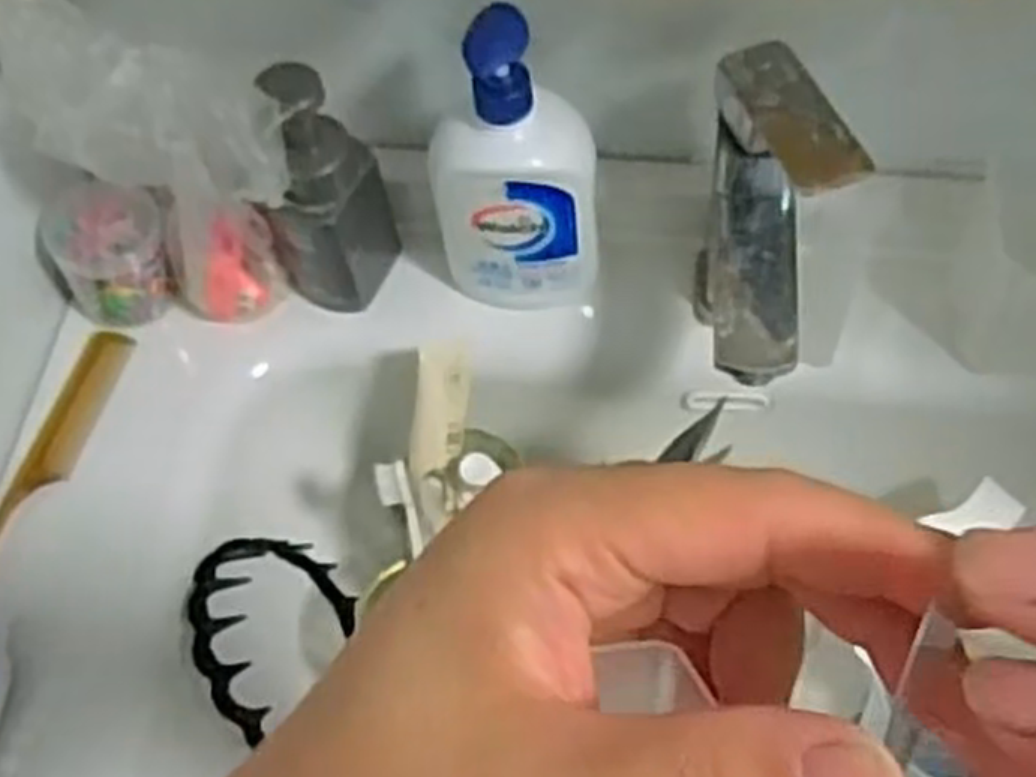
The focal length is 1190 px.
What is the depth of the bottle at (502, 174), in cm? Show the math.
Opposite edges: (506, 1), (514, 308)
Physical size ≈ 16.4 cm
Size in the image = √((514 − 506)² + (308 − 1)²) = 307 px
Depth = focal length × physical size / size in the image = 1190 × 16.4 / 307 = 63.6 cm
